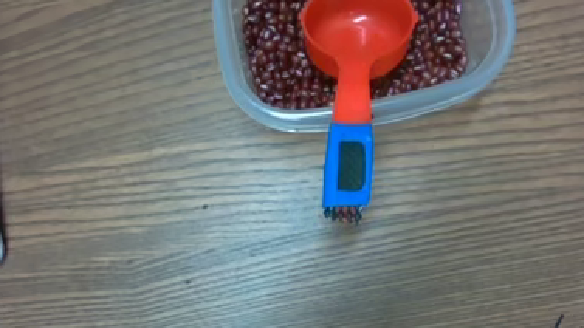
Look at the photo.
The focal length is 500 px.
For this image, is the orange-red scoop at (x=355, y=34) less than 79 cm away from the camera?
yes

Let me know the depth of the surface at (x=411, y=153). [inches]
Estimated at 13.2 in.

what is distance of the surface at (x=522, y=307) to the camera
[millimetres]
Close to 316 mm.

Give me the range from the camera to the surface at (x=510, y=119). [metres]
About 0.336 m.

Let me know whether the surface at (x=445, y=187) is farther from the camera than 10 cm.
yes

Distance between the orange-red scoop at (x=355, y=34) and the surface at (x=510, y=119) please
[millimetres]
It's about 118 mm.

